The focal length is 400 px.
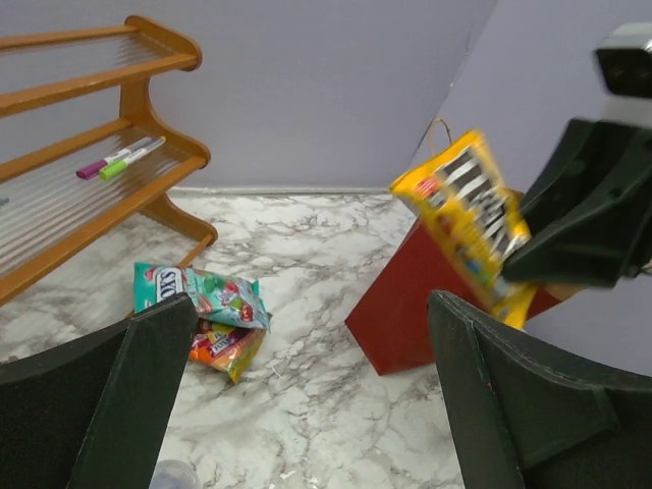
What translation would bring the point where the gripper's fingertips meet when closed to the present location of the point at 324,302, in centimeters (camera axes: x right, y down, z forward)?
(-0.2, 7.2, 54.4)

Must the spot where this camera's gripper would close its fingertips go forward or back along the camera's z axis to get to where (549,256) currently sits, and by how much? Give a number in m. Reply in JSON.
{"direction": "forward", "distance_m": 0.099}

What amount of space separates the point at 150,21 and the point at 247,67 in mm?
208

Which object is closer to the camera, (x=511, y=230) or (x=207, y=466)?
(x=511, y=230)

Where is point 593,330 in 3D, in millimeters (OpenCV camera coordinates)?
(520, 159, 779)

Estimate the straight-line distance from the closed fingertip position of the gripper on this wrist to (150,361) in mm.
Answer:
59

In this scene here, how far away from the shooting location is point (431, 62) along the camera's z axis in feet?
2.945

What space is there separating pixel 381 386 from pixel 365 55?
62.7 centimetres

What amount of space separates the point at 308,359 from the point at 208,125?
0.459 m

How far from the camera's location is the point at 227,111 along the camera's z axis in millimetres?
735

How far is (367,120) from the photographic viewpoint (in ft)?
3.035

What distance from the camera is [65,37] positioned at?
16.62 inches

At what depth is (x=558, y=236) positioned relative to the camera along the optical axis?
244 mm

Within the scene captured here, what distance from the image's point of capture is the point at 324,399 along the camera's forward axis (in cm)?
54.9

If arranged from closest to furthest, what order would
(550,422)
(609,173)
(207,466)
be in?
(550,422) < (609,173) < (207,466)

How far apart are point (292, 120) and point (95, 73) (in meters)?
0.469

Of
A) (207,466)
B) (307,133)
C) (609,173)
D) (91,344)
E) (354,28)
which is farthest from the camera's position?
(307,133)

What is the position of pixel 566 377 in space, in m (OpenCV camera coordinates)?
(0.041, 0.022, 0.068)

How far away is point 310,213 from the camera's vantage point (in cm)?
88.5

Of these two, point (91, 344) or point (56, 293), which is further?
point (56, 293)

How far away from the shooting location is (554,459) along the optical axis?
6.8cm

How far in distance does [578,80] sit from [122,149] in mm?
818

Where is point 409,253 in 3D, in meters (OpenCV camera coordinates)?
(0.114, 0.005, 0.574)

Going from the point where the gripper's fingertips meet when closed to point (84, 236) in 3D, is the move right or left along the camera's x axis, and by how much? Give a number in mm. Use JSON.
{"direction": "left", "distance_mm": 243}

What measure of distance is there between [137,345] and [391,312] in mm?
520

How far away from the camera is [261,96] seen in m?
0.748

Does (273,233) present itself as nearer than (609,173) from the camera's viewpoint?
No
